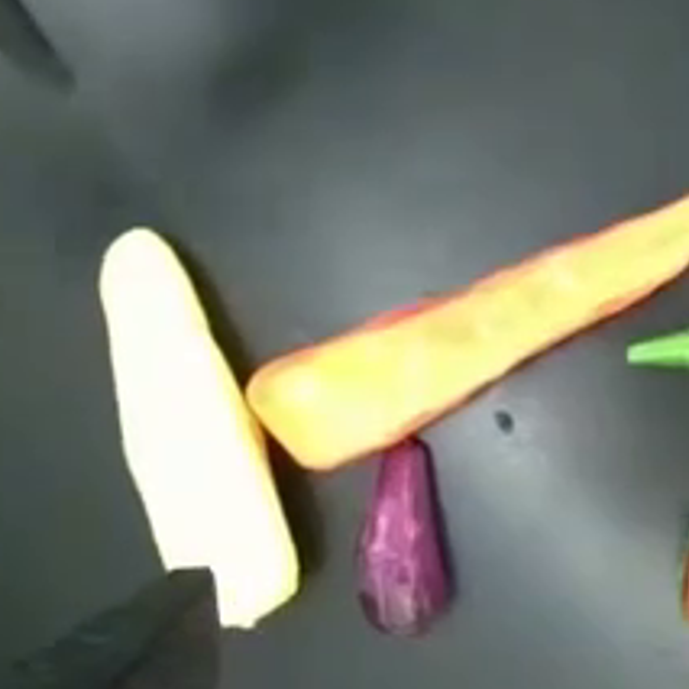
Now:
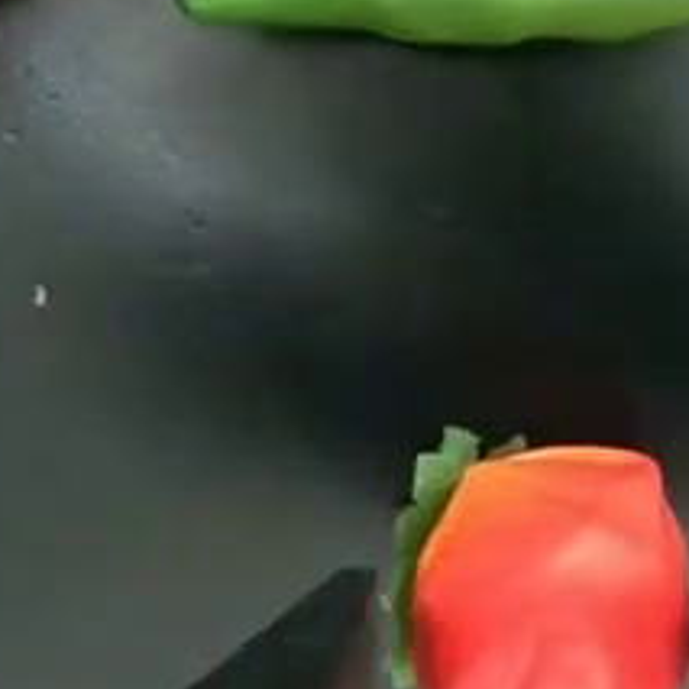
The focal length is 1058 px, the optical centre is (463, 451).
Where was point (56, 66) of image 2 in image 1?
[561, 372]
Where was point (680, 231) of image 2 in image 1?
out of view
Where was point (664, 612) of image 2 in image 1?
out of view
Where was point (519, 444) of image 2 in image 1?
out of view
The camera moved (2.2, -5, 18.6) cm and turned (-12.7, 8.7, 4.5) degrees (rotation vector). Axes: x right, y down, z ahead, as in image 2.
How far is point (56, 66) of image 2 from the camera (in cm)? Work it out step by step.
Match in image 1: (561, 372)
Lens distortion: small
With the camera's turn undone = (561, 372) rotated by (12.7, -8.7, -4.5) degrees = (384, 127)
Disparity in x = 384 - 56 = 328 px
Pixels from centre = 384 - 463 = -79 px
Depth = (focal length * move right - pixels from centre * move ahead) / disparity = (1058 * 2.2 - (-79) * 18.6) / 328 = (2327.6 - (-1469.4)) / 328 = 3797 / 328 = 11.6 cm
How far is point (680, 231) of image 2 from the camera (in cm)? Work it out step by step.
Match in image 1: out of view, so can't triangulate
Depth: about 11.6 cm
